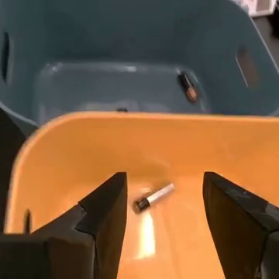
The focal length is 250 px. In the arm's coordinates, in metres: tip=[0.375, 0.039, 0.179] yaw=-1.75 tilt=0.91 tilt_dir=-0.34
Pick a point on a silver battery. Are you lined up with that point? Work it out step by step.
Silver battery: at (154, 198)
Where the gripper would land if lowered vertically: (112, 244)
Offset right in the image ≈ 0.042 m
Offset up in the image ≈ 0.049 m
Image right, in the arm's axes = (cos(yaw), sin(yaw)) = (cos(-1.75), sin(-1.75)) = (-0.178, -0.984)
Image up, in the arm's axes = (-sin(yaw), cos(yaw)) = (0.984, -0.178)
Move = offset right × image right + offset up × image up = 0.042 × (-0.178, -0.984) + 0.049 × (0.984, -0.178) = (0.041, -0.050) m
Target = tip + move = (0.375, 0.039) + (0.041, -0.050) = (0.416, -0.011) m
Distance to move = √(0.041² + (-0.050)²) = 0.065 m
Lined up (within 0.02 m)? 0.065 ≥ 0.02, so no
